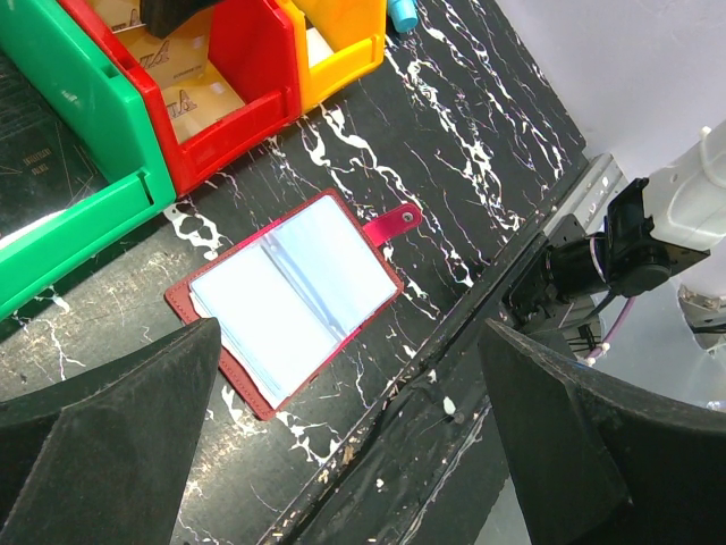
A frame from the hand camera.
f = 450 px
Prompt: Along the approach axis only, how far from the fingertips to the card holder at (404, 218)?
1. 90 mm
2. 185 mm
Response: 2

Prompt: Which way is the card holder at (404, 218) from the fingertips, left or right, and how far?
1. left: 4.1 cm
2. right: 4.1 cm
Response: 2

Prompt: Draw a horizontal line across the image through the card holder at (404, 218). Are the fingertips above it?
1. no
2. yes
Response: 1

